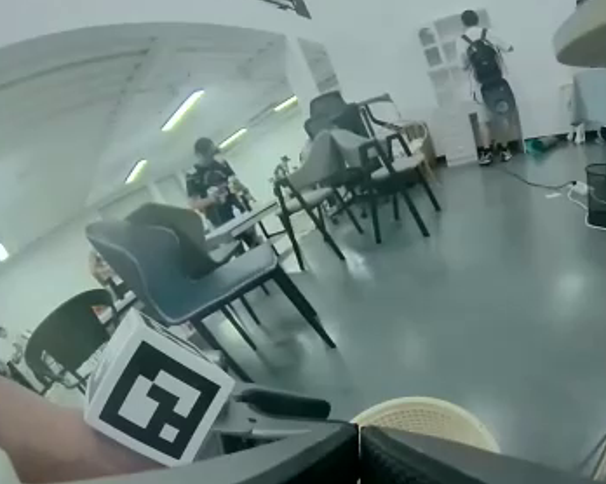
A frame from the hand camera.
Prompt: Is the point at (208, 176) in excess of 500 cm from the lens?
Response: no

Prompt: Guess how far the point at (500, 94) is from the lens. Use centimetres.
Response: Around 253.1 cm.

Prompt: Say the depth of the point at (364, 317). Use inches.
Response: 44.3 in or so.

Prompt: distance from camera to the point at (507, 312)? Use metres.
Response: The depth is 0.734 m.

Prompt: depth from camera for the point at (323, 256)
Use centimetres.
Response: I'd say 211.2 cm.

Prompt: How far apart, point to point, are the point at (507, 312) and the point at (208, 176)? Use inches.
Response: My estimate is 106.9 in.

